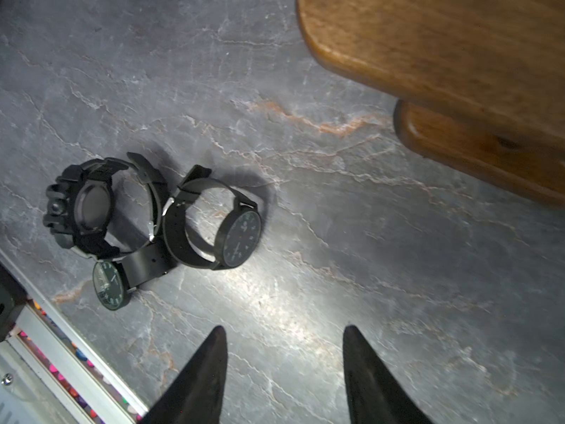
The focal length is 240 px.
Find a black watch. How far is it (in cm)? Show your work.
Pixel: (237, 237)
Endpoints: (170, 197), (249, 256)
Size in the image = √((249 − 170)² + (256 − 197)²) = 99 px
Physical size ≈ 6.9 cm
Depth = focal length × physical size ÷ size in the image = 240 × 6.9 ÷ 99 = 16.7 cm
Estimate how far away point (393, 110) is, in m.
0.165
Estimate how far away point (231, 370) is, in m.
0.185
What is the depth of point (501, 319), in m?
0.153
